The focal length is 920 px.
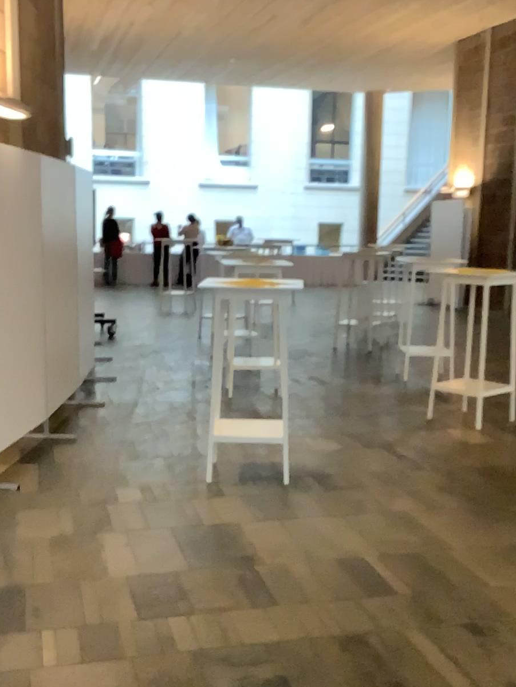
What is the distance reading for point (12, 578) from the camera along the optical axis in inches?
154

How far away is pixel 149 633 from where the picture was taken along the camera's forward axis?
3424mm

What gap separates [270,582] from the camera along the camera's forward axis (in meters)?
3.93

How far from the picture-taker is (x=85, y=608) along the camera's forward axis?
3.64m

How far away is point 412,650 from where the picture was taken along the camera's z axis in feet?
10.9

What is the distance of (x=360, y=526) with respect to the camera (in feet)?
15.3

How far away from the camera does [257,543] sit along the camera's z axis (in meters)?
4.39

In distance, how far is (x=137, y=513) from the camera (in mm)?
4792
